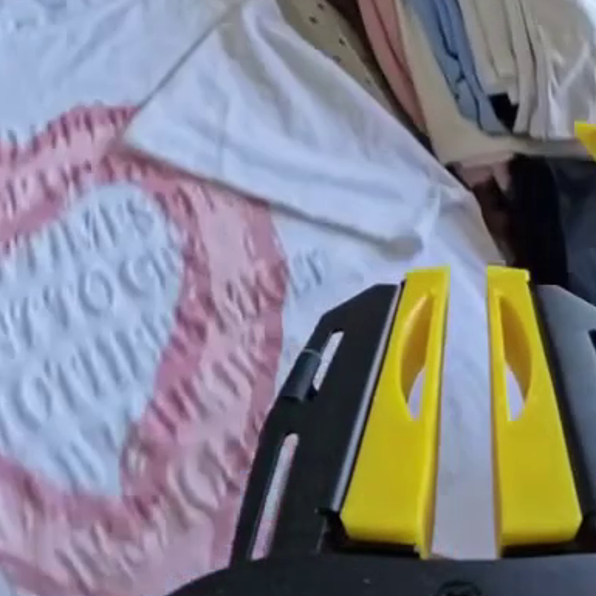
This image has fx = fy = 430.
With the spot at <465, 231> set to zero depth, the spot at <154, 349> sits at -14.8 cm.
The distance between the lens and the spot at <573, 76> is 34.8 cm.
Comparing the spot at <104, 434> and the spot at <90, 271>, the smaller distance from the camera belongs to the spot at <104, 434>.
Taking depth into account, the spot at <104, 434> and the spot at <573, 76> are 49.0 cm apart.
